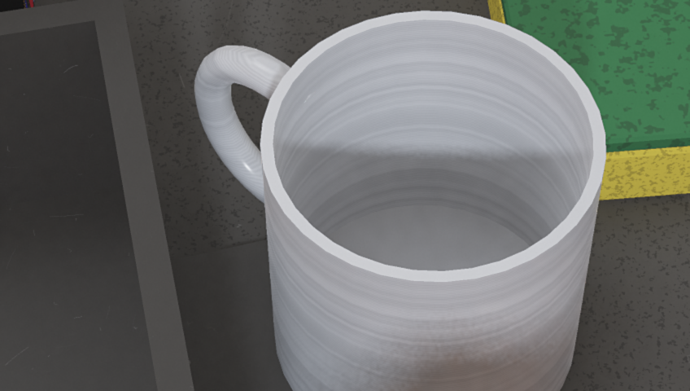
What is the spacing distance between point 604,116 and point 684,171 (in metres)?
0.030

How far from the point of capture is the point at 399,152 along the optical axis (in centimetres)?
52.2

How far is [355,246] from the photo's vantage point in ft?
1.753

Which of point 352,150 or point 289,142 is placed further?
point 352,150

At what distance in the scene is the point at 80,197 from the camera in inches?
21.62

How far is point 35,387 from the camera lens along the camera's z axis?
51.1cm

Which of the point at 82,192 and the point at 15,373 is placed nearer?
the point at 15,373

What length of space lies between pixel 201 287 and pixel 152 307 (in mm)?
92

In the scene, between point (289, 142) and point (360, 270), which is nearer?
point (360, 270)

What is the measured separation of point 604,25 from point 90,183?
158mm

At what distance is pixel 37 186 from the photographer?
544 millimetres

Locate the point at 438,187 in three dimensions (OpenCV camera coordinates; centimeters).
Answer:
(2.7, -0.2, 53.6)

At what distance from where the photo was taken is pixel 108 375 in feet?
1.681

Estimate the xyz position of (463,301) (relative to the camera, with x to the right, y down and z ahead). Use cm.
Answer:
(2.8, 2.5, 43.8)

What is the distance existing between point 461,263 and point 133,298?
3.68 inches

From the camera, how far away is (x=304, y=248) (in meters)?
0.444

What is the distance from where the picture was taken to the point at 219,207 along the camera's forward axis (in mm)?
550
